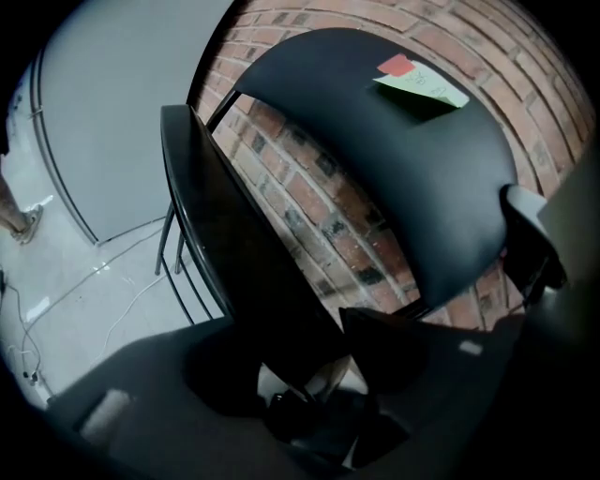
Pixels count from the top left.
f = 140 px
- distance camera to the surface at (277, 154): 256 mm
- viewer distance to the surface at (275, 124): 231 mm
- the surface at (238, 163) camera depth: 328 mm
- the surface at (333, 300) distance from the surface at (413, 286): 180 mm
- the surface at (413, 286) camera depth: 204 mm
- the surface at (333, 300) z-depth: 322 mm
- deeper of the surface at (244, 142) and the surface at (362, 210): The surface at (244, 142)
